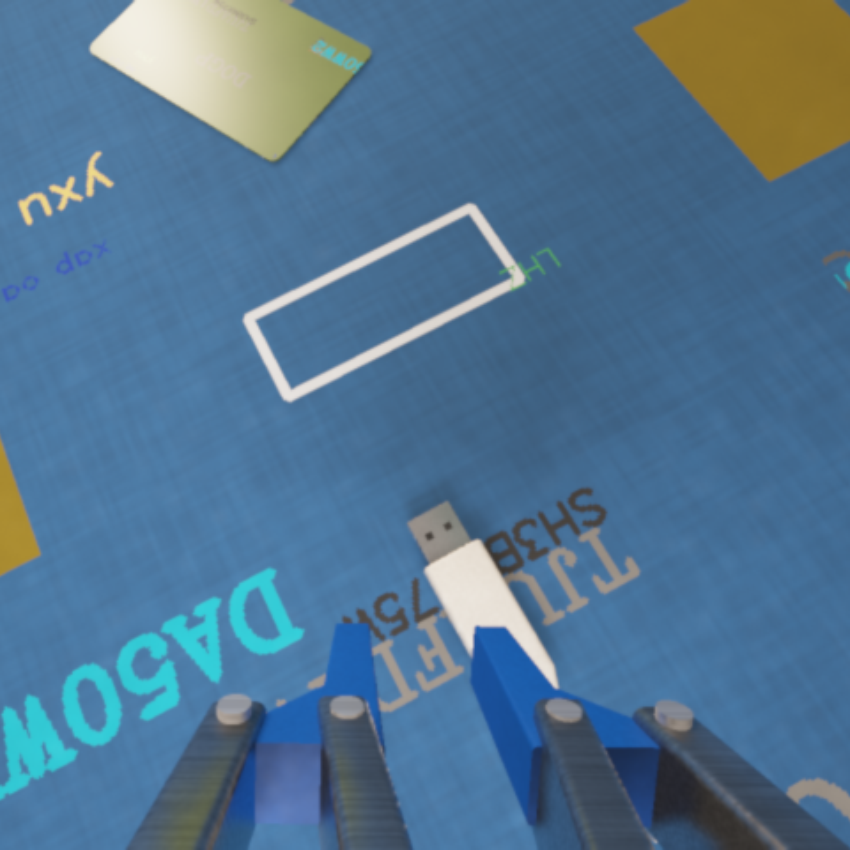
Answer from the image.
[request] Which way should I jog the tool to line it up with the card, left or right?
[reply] left
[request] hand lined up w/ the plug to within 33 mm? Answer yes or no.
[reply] yes
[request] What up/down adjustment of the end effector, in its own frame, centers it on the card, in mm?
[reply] up by 148 mm
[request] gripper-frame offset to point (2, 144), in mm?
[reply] left by 127 mm; up by 121 mm; forward by 119 mm
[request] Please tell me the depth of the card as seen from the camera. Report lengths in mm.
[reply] 214 mm
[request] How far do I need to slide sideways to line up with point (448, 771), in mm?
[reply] right by 11 mm
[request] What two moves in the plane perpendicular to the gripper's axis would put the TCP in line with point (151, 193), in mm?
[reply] left by 74 mm; up by 103 mm
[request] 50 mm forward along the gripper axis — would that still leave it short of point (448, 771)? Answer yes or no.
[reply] no
